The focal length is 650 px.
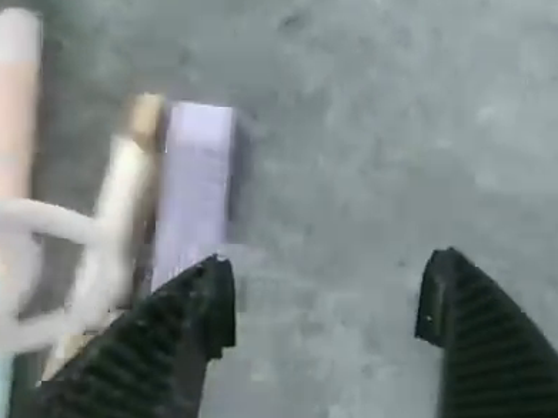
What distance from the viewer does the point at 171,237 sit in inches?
7.18

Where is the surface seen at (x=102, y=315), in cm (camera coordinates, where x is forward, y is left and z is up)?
(18.3, 4.9, -3.0)

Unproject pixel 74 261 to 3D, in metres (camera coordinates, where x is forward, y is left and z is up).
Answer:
(0.183, 0.057, -0.015)

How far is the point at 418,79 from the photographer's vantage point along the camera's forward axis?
0.180 m

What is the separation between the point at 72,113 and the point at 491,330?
0.417 feet

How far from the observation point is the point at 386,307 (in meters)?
0.186

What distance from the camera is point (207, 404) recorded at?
0.188 meters

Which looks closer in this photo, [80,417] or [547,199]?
[80,417]

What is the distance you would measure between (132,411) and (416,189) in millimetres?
114

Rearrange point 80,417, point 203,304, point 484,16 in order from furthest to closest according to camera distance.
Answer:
point 484,16 → point 203,304 → point 80,417

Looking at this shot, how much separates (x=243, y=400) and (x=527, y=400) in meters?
0.111

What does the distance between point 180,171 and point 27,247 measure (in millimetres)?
47

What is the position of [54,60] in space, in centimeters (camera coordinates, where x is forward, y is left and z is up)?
(18.0, 6.2, 4.1)

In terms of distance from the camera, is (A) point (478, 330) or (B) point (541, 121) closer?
(A) point (478, 330)

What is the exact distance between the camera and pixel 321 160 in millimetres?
182

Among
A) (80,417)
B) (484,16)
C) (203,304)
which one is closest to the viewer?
(80,417)

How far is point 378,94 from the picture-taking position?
0.180 metres

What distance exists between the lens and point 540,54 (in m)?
0.179

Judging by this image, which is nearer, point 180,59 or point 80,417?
point 80,417

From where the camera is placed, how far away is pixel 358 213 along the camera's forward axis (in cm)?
18.3

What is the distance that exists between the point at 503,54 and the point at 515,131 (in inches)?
0.86

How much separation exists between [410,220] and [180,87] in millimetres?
75

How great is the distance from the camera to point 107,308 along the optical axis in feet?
0.600
